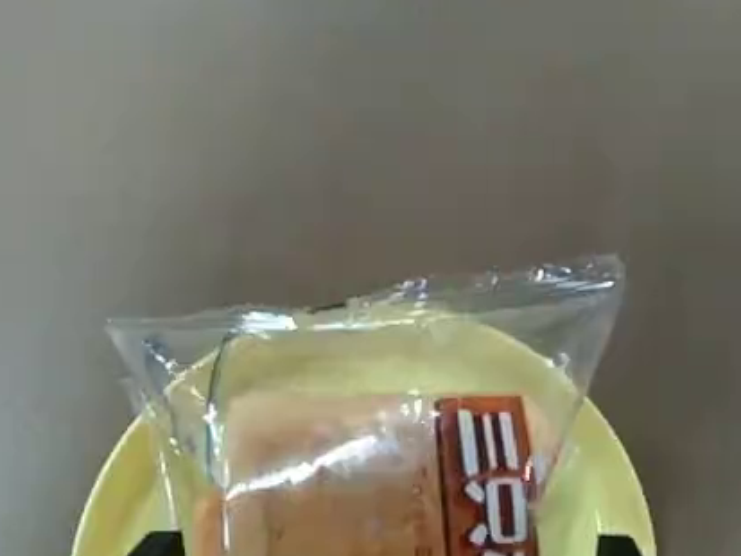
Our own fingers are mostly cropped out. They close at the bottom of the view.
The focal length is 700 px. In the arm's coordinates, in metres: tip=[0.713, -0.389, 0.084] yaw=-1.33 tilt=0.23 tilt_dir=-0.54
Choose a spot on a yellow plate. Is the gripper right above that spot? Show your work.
Yellow plate: pixel (594, 495)
Where the gripper would land: (395, 543)
Error right in the image ≈ 0.074 m
Error up in the image ≈ -0.007 m, ignoring height (the point only appears above the landing spot because of the viewpoint)
Image right, in the arm's axes = (cos(yaw), sin(yaw)) = (cos(-1.33), sin(-1.33)) = (0.238, -0.971)
Image up, in the arm's axes = (-sin(yaw), cos(yaw)) = (0.971, 0.238)
Move = error right × image right + error up × image up = 0.074 × (0.238, -0.971) + (-0.007) × (0.971, 0.238) = (0.011, -0.074) m
Target = tip + move = (0.713, -0.389) + (0.011, -0.074) = (0.724, -0.463) m
Distance to move = √(0.011² + (-0.074)²) = 0.075 m
Lined up (within 0.02 m)? 0.075 ≥ 0.02, so no
